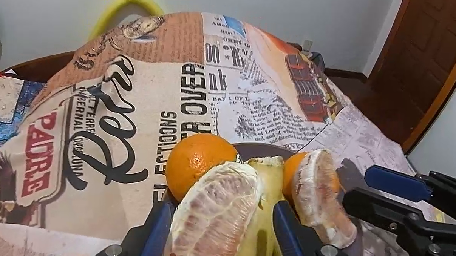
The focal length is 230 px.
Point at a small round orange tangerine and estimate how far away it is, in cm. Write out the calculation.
Position in the image: (194, 155)
Edges: (166, 181), (223, 139)
Apparent size = √((223 - 166)² + (181 - 139)²) = 71 px
Real size ≈ 5.7 cm
Depth = focal length · real size / apparent size = 230 · 5.7 / 71 = 18.5 cm
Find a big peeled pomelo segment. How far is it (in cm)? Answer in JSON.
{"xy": [211, 219], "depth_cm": 14.1}
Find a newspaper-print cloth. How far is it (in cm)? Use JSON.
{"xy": [79, 175], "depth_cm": 20.0}
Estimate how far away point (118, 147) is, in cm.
26.0
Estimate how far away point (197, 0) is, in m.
1.14
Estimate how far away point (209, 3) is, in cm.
117.4
